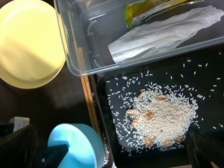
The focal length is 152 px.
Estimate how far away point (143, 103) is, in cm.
30.3
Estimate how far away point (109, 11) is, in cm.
30.0
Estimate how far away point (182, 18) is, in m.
0.265
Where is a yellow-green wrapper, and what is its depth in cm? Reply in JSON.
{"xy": [148, 9], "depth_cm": 26.7}
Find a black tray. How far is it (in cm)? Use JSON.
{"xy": [222, 84], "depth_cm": 28.0}
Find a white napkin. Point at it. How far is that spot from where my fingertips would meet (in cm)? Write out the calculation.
Where the fingertips would meet: at (108, 138), depth: about 9.5 cm
White napkin: at (162, 30), depth: about 26.6 cm
Forward = object depth - fingertip depth = 26.6 - 9.5 = 17.1 cm
Right of the fingertips: about 9.3 cm
Down from the fingertips: about -12.8 cm
Straight-line distance = sqrt(forward^2 + right^2 + down^2) = sqrt(17.1^2 + 9.3^2 + (-12.8)^2) = 23.3 cm
